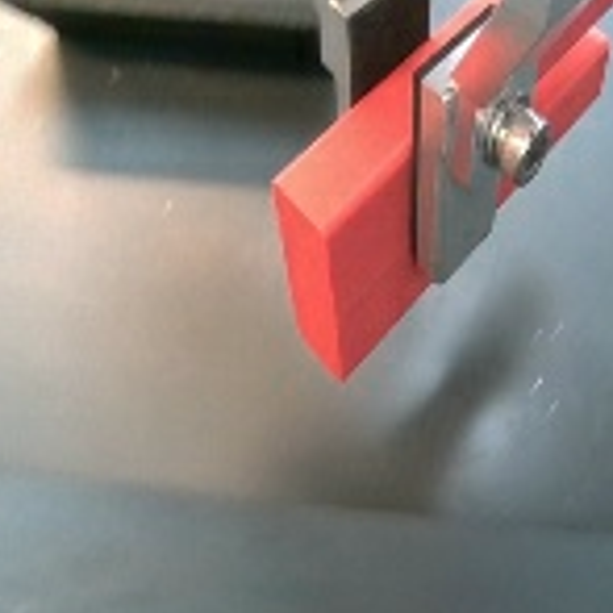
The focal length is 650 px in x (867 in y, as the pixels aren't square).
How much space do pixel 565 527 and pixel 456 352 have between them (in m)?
0.05

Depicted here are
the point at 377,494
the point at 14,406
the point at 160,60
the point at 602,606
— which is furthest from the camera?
the point at 160,60

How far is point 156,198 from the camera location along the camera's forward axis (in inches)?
9.44

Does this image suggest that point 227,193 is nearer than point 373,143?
No

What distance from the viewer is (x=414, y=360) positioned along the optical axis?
0.20 m

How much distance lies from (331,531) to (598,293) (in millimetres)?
111

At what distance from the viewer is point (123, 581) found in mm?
146

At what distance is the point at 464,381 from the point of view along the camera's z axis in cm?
19.9

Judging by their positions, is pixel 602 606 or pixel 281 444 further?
pixel 281 444

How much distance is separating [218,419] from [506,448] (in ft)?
0.28

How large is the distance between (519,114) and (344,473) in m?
0.10

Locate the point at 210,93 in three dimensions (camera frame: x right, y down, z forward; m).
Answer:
(-0.036, -0.062, 0.260)

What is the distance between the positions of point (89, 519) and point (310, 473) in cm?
6.0

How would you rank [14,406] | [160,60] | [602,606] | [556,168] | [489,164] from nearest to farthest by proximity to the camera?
[489,164] < [602,606] < [14,406] < [556,168] < [160,60]

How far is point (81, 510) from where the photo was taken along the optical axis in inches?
6.76

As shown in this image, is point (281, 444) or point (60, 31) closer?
point (281, 444)

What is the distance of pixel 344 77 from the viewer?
0.14 metres

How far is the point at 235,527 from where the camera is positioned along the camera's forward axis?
0.547 feet

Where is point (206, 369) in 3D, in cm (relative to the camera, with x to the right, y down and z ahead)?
(-3.1, 1.5, 20.9)

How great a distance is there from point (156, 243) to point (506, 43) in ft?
0.49

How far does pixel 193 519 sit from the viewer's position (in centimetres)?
16.9

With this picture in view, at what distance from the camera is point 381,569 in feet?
0.50

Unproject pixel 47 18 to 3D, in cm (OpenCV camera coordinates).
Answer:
(-9.5, -8.0, 25.6)
